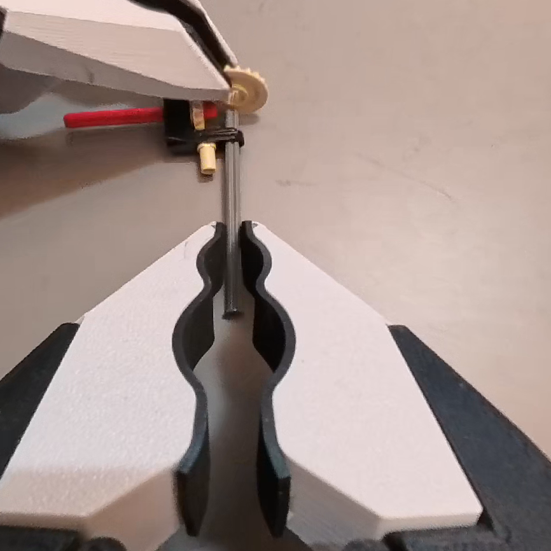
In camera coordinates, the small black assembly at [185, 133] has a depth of 16 centimeters.
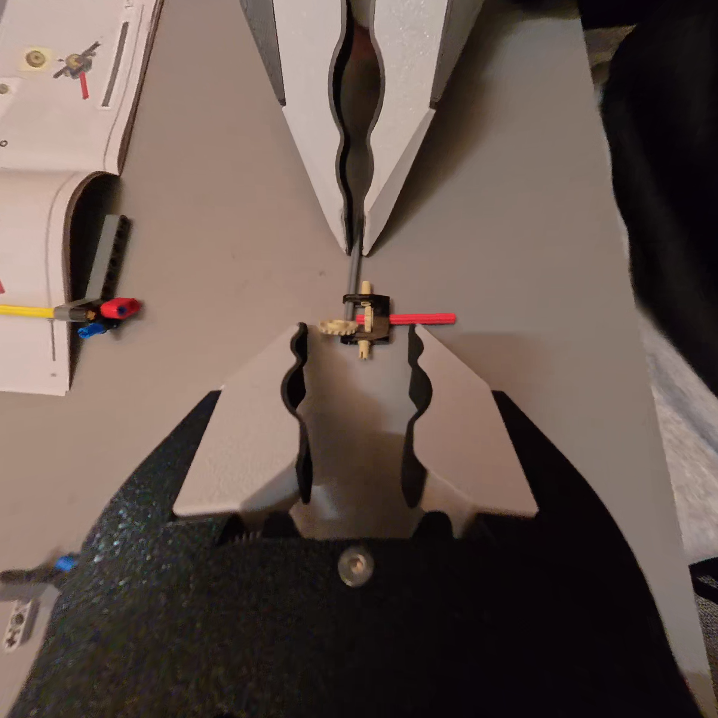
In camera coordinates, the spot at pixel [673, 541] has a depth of 13 centimeters.
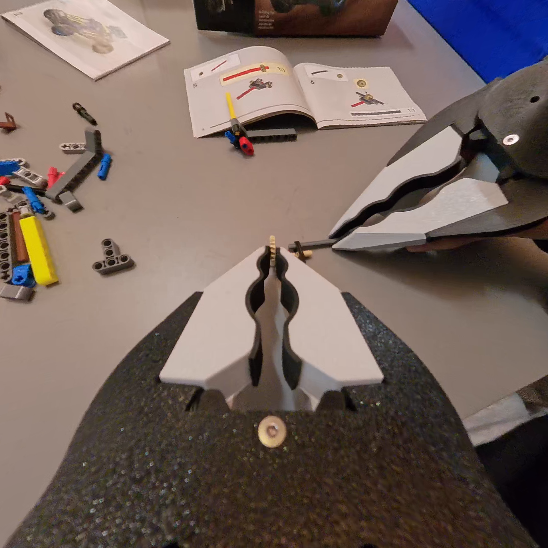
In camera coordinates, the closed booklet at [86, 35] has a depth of 25 centimeters.
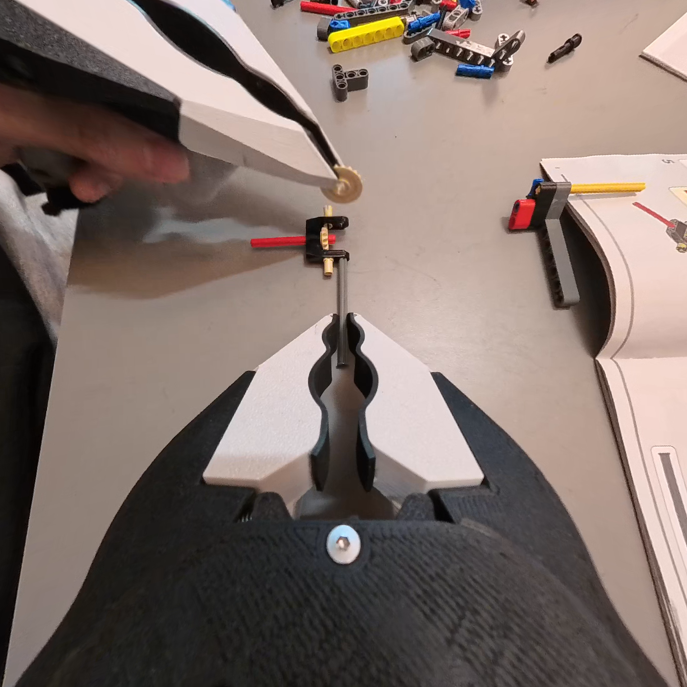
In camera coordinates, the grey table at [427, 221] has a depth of 17 centimeters.
